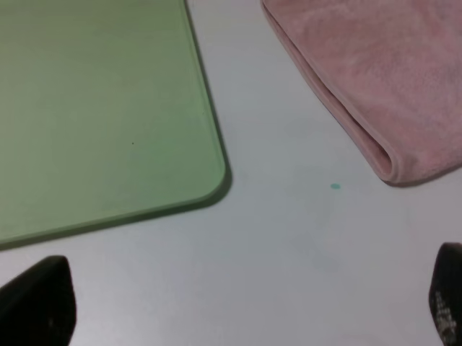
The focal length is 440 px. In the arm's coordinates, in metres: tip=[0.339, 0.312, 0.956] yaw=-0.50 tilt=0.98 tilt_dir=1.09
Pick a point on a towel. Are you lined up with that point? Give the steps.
Towel: at (380, 60)
Spot straight below the gripper: below the image
Offset right in the image: about 0.151 m
Offset up in the image: about 0.318 m
Image right, in the arm's axes = (cos(yaw), sin(yaw)) = (cos(-0.50), sin(-0.50)) = (0.878, -0.479)
Image up, in the arm's axes = (-sin(yaw), cos(yaw)) = (0.479, 0.878)
Move = offset right * image right + offset up * image up = 0.151 * (0.878, -0.479) + 0.318 * (0.479, 0.878) = (0.285, 0.207) m
Goal = tip + move = (0.339, 0.312) + (0.285, 0.207) = (0.624, 0.519) m
Distance to move = sqrt(0.285^2 + 0.207^2) = 0.352 m
Lined up (within 0.02 m)? 0.352 >= 0.02, so no
